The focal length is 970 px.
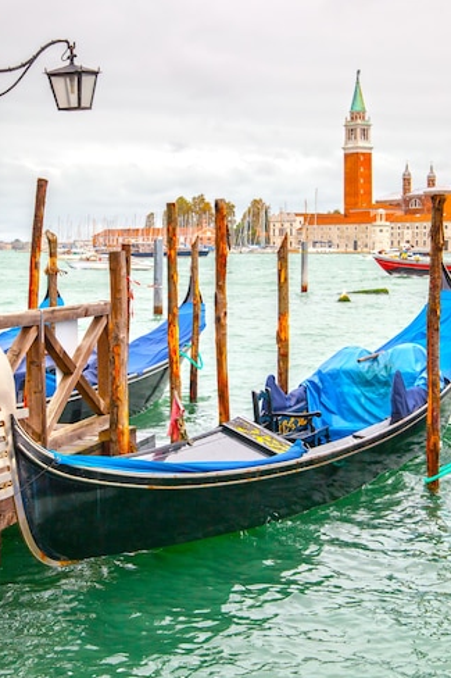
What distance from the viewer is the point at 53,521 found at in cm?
395

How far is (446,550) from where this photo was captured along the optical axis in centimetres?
488

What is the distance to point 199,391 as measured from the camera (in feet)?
33.6

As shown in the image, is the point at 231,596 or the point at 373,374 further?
the point at 373,374

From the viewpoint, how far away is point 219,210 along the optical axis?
678cm

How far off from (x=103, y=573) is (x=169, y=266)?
2.68m

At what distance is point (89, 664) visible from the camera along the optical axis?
11.7 ft

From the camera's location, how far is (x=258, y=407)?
242 inches

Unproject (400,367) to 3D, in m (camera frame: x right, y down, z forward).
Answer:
(1.22, 0.20, 6.76)

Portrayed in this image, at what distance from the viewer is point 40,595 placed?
13.5 ft

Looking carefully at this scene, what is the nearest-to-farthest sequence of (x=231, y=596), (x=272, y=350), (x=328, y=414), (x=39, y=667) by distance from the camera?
(x=39, y=667)
(x=231, y=596)
(x=328, y=414)
(x=272, y=350)

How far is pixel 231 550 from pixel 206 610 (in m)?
0.68

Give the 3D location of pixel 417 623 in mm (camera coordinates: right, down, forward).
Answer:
(788, 1168, 4028)

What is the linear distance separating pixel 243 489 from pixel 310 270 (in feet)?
167

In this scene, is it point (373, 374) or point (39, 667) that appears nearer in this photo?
point (39, 667)

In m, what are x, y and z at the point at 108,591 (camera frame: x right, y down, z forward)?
(-0.50, 1.09, 4.19)

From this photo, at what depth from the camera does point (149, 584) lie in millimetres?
4292

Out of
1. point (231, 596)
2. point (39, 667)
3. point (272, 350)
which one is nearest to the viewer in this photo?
point (39, 667)

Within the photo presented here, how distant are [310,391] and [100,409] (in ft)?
5.68

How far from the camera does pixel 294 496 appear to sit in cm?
521

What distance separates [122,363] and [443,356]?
4026 mm

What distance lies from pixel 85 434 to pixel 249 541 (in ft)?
3.24

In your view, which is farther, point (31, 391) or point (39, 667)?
point (31, 391)
